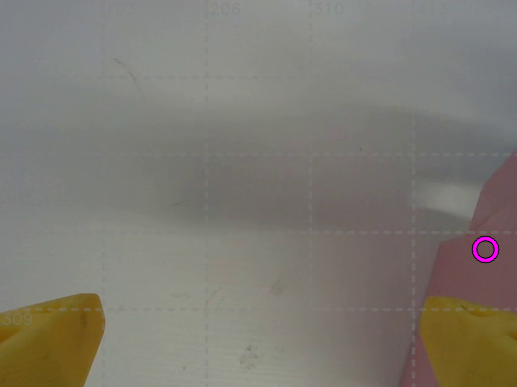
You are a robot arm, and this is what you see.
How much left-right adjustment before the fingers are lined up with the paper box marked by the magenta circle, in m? In the left-right direction, the paper box marked by the magenta circle is displaced from the claw by 0.162 meters to the right.
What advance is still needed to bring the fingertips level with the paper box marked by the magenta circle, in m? To be level with the paper box marked by the magenta circle, the gripper must still advance 0.120 meters.
